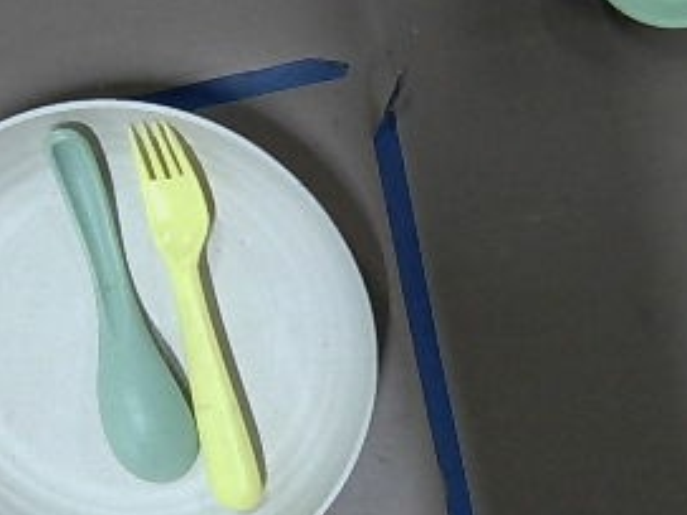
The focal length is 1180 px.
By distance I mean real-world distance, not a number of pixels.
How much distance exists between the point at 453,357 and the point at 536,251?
0.055 m

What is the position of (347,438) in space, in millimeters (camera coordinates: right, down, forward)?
(1, 71, 469)

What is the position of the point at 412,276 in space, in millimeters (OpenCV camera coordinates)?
(28, 7, 472)

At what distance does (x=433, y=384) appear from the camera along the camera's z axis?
48.2cm

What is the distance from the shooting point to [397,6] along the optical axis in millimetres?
446

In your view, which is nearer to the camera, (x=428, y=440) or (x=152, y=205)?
(x=152, y=205)

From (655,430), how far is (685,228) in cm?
8.4

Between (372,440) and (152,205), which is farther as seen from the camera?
(372,440)

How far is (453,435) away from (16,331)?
182mm

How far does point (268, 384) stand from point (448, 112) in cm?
13.1

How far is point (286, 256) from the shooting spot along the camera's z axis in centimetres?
46.5

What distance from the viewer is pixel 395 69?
17.80 inches

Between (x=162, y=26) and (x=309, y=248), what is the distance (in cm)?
10.3

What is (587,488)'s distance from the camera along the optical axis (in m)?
0.489

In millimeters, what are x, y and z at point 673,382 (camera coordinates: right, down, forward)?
(133, 50, 478)

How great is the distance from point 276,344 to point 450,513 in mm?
103

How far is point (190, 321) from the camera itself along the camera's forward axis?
0.463m

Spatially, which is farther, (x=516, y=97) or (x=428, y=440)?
(x=428, y=440)

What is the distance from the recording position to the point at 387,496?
49.4 centimetres

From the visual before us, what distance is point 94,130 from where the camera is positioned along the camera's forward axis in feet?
1.472

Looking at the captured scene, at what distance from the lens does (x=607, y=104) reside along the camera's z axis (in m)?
0.453
